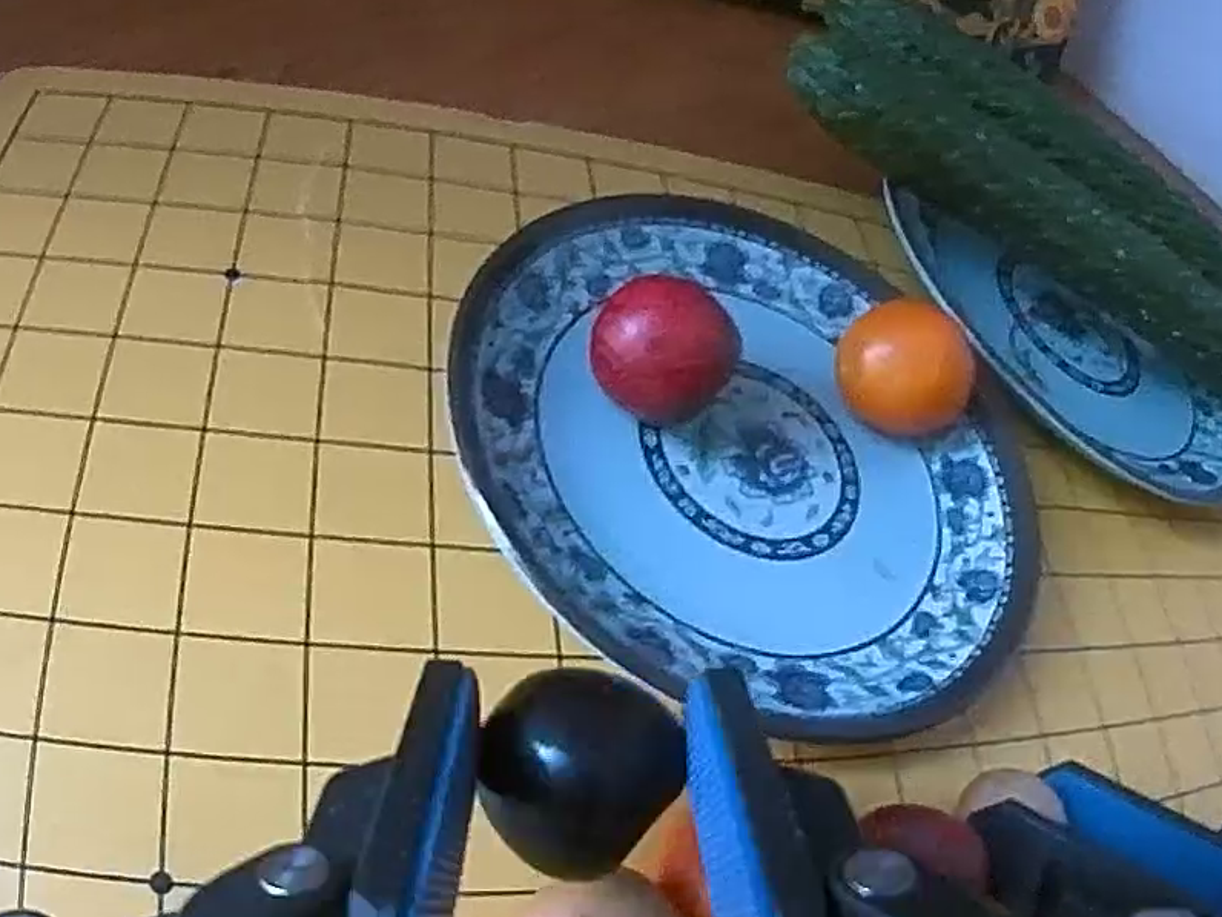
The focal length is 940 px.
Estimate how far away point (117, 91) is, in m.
0.23
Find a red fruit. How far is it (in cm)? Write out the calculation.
Pixel: (659, 347)
Opposite edges: (611, 296), (713, 398)
Apparent size = sqrt((713 - 611)^2 + (398 - 296)^2) = 144 px
Actual size: about 3.1 cm
Distance from the camera = focal length * actual size / apparent size = 940 * 3.1 / 144 = 20.2 cm
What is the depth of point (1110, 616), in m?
0.23
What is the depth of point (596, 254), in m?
0.23
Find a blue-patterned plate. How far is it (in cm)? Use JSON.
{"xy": [863, 576], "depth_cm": 20.6}
